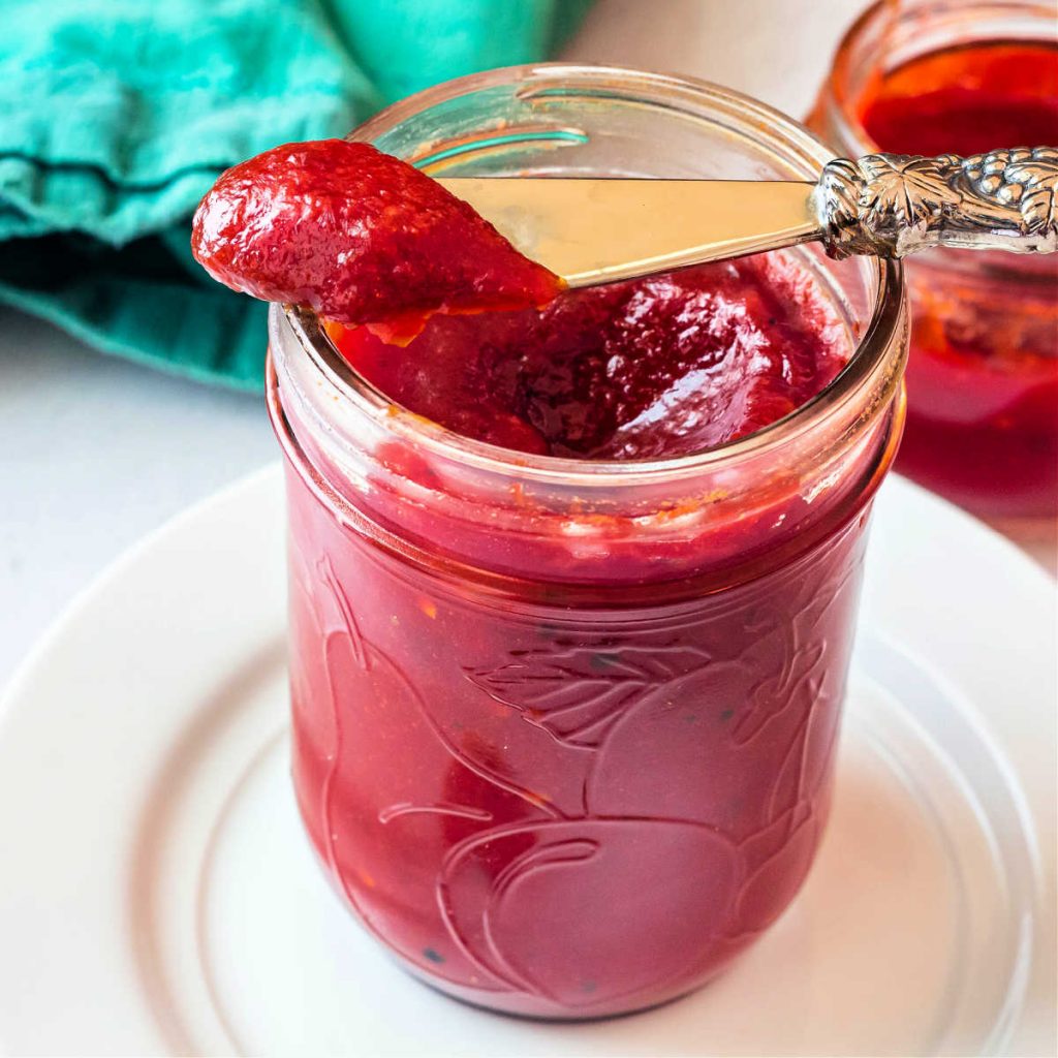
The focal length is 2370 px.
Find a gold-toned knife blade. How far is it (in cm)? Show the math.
Location: (636, 221)
Edge pixels: (443, 183), (818, 221)
Apparent size = sqrt((818 - 443)^2 + (221 - 183)^2) = 377 px
True size: about 4.0 cm
Distance from the camera = focal length * true size / apparent size = 2370 * 4.0 / 377 = 25.1 cm
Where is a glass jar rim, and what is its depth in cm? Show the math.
Location: (615, 471)
Edge pixels: (271, 322), (900, 297)
Apparent size = sqrt((900 - 271)^2 + (322 - 297)^2) = 629 px
True size: about 6.5 cm
Distance from the camera = focal length * true size / apparent size = 2370 * 6.5 / 629 = 24.5 cm
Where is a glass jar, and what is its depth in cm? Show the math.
Location: (579, 613)
Edge pixels: (534, 1013), (630, 72)
Apparent size = sqrt((630 - 534)^2 + (1013 - 72)^2) = 946 px
True size: about 10.6 cm
Distance from the camera = focal length * true size / apparent size = 2370 * 10.6 / 946 = 26.6 cm
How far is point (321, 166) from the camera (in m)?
0.246
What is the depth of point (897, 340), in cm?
25.1
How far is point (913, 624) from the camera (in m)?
0.349
